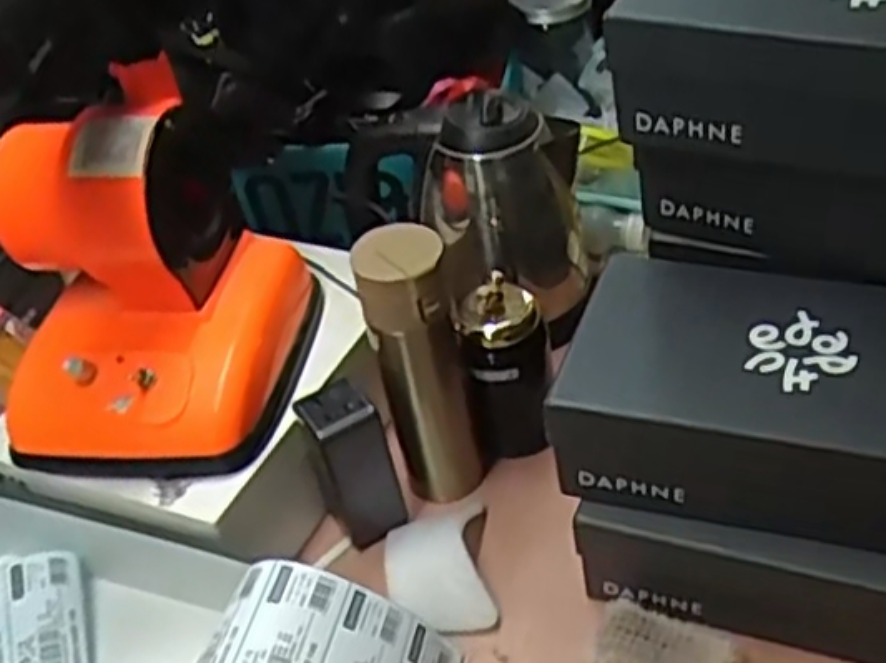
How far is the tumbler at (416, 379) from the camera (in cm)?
77.3
